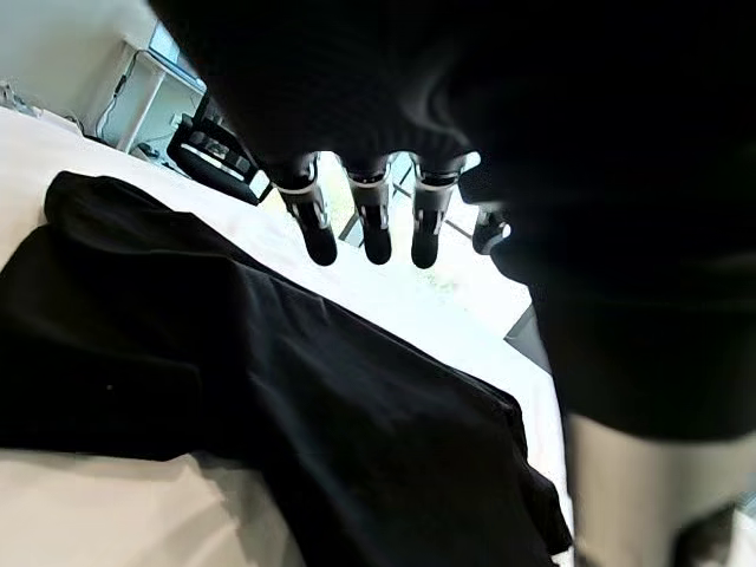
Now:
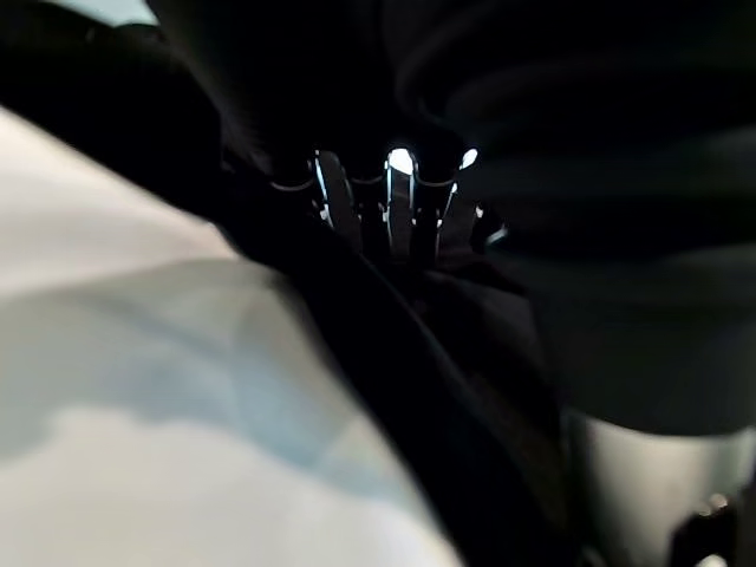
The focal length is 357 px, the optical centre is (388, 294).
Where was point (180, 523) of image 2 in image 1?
out of view
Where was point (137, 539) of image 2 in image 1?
out of view
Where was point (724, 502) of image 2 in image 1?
out of view
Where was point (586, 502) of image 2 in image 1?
on the gripper
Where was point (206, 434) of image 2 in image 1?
out of view
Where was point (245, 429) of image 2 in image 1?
out of view
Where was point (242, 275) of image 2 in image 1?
[191, 471]
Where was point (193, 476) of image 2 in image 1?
out of view
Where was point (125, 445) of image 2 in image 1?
out of view
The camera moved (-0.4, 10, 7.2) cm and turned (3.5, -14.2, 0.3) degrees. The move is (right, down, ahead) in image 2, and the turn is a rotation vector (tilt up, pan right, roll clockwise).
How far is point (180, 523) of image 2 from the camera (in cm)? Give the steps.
Same point in image 1: out of view, so can't triangulate
Estimated depth ≈ 7.1 cm
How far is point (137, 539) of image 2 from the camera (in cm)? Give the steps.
Same point in image 1: out of view, so can't triangulate
Estimated depth ≈ 6.7 cm
